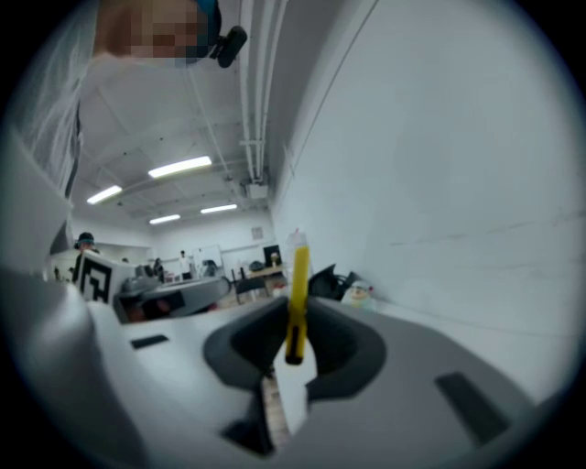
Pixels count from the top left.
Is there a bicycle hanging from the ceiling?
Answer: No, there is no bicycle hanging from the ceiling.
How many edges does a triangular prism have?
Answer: A triangular prism has nine edges.
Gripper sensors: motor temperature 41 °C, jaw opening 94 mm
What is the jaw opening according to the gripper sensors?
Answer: The jaw opening is 94 mm.
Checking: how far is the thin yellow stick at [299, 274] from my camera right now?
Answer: about 0.12 metres
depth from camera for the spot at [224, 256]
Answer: about 5.28 metres
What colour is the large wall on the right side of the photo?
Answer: The wall on the right is white.
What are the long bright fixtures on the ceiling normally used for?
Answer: Lighting the room
